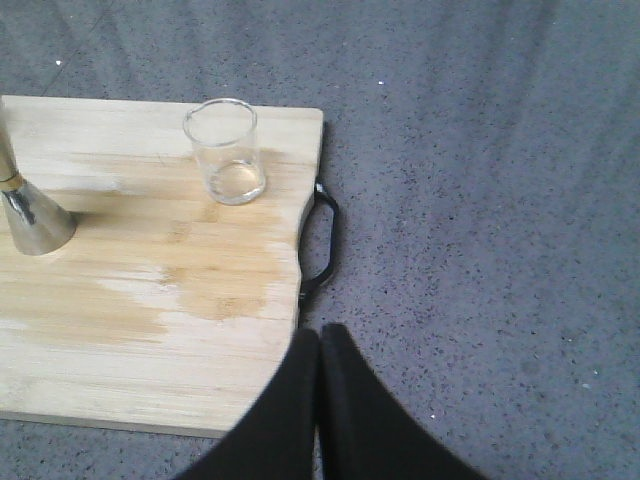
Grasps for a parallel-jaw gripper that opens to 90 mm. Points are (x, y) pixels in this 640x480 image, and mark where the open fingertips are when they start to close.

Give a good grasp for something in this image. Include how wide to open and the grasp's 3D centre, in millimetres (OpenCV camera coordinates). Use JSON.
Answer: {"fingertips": [[177, 163], [276, 144]], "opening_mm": 70, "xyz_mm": [-68, -54, 349]}

